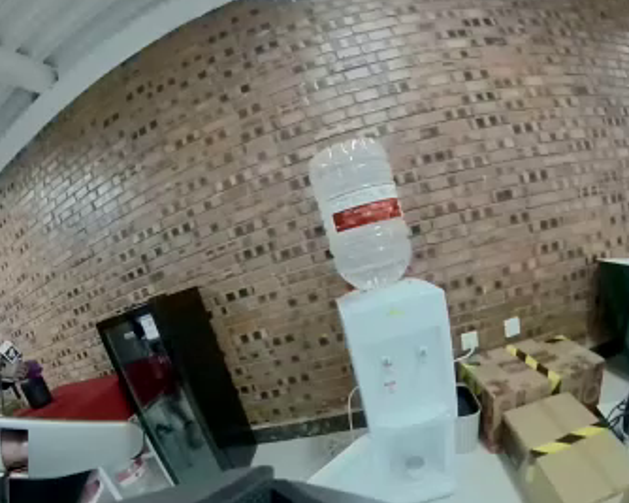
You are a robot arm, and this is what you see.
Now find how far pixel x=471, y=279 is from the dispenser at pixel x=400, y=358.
Roughly 760 mm
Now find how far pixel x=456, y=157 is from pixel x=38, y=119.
Roughly 2382 mm
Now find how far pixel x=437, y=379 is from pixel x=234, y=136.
Roughly 1309 mm
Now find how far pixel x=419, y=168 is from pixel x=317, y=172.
Roughly 663 mm
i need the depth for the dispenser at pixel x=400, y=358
Roughly 767 mm
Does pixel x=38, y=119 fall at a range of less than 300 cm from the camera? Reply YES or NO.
YES
